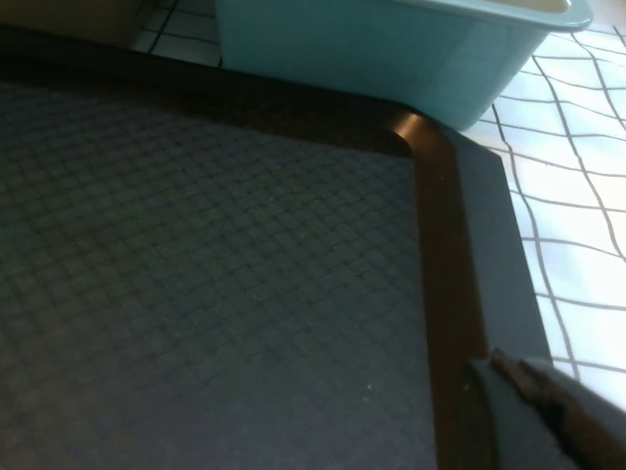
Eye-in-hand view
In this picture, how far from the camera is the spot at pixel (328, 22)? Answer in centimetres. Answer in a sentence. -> The spot at pixel (328, 22) is at a depth of 32.8 cm.
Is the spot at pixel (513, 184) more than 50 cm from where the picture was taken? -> no
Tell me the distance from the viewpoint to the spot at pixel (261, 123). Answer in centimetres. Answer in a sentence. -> The range from the camera to the spot at pixel (261, 123) is 33.6 cm.
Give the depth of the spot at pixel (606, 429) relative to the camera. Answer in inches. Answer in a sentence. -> In this image, the depth of the spot at pixel (606, 429) is roughly 3.8 in.
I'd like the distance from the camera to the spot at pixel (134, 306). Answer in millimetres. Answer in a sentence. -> The depth of the spot at pixel (134, 306) is 233 mm.
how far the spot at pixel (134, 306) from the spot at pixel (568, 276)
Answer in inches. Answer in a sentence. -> The actual distance between the spot at pixel (134, 306) and the spot at pixel (568, 276) is close to 7.6 in.
